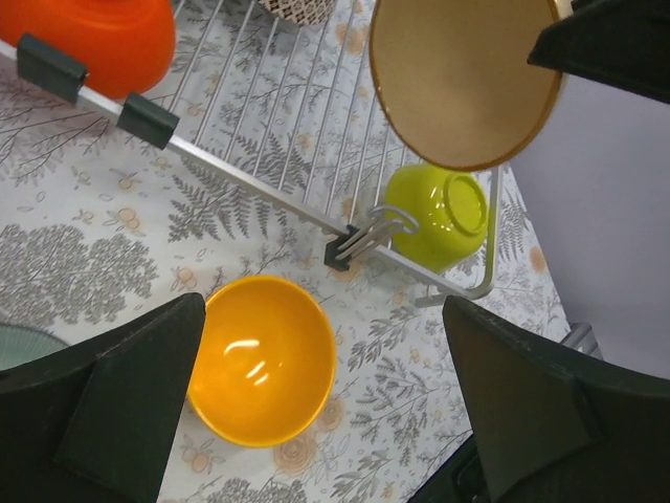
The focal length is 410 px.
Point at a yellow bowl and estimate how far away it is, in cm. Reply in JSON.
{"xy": [266, 362], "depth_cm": 31.4}
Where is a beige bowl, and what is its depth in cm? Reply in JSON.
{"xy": [462, 94], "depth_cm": 22.5}
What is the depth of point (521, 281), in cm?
57.4
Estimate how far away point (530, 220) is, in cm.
65.4
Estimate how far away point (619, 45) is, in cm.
14.2
